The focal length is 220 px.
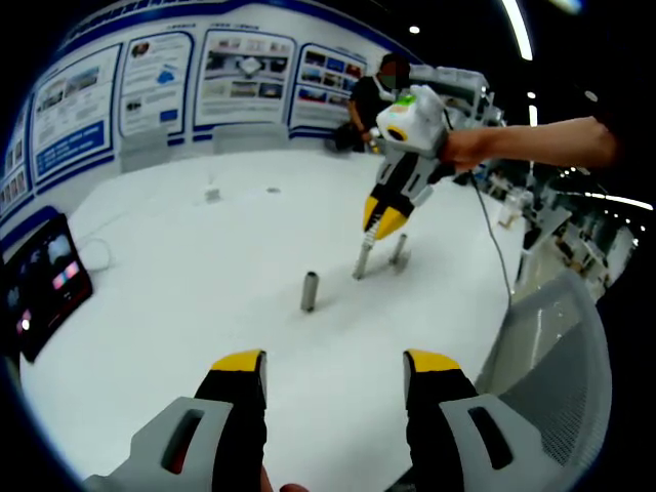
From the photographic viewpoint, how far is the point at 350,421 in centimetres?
15.5

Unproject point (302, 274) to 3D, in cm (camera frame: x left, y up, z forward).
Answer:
(4.1, -3.3, 31.3)

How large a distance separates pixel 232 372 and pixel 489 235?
2.658 feet

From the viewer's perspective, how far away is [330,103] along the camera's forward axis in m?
2.15

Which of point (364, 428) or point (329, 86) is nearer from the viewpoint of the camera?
point (364, 428)

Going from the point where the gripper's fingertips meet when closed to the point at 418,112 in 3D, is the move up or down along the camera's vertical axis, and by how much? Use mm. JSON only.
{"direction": "up", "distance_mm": 208}

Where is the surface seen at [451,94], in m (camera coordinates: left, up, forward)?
(-1.516, 1.975, 1.901)

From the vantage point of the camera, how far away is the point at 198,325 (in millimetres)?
207

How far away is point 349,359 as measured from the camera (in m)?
0.21

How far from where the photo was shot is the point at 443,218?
0.62 meters

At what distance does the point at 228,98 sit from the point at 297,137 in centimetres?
94.1

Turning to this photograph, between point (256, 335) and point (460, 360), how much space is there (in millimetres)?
255

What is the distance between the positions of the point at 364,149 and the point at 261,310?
1505 mm

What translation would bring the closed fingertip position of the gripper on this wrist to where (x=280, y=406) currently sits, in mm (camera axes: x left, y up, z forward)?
(50, -83, 43)

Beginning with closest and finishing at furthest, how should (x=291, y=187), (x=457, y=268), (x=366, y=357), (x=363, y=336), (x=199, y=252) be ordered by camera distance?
(x=366, y=357)
(x=363, y=336)
(x=199, y=252)
(x=457, y=268)
(x=291, y=187)

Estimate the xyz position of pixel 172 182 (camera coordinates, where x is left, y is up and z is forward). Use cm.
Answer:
(50.6, 21.8, 53.4)

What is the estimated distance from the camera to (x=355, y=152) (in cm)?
141.4

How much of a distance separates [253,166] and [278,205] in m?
0.38

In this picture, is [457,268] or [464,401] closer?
[464,401]

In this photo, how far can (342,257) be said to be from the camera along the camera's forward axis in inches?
14.28

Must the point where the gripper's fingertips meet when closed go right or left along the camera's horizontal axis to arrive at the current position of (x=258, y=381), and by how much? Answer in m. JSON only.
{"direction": "left", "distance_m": 0.033}

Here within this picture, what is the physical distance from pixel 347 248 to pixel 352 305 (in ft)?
0.44

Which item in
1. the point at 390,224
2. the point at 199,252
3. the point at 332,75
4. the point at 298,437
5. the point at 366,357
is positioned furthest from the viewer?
the point at 332,75

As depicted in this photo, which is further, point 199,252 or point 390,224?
point 199,252

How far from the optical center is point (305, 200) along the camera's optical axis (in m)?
0.54

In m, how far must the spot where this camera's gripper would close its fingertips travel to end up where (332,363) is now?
0.11

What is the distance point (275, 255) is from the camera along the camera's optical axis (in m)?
0.34
